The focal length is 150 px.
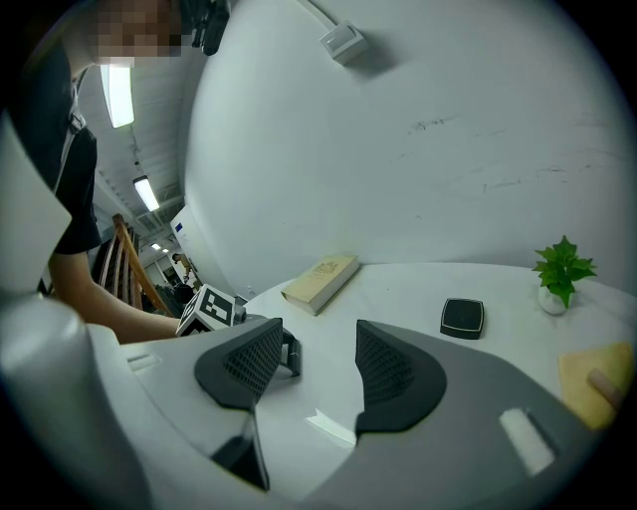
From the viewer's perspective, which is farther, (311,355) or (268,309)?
(268,309)

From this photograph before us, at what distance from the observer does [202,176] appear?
1089 mm

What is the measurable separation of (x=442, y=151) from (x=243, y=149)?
0.752 metres

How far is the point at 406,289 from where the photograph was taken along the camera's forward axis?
308 mm

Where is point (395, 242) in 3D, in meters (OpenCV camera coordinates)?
(0.212, -0.023, 0.387)

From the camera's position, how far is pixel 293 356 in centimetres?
24.4

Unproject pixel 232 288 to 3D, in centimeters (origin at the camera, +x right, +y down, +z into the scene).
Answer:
(-165.5, 72.0, 261.2)

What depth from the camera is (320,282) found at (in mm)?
403

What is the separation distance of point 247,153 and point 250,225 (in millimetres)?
425

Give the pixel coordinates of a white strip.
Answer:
(328,427)

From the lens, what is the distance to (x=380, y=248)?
424 millimetres

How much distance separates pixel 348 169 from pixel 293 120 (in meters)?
0.248

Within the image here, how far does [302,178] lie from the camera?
1.557 ft

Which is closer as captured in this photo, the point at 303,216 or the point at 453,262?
the point at 453,262

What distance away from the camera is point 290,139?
0.421 meters

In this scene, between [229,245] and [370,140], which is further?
[229,245]

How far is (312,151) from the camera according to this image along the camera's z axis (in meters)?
0.402

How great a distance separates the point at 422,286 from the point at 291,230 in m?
0.525
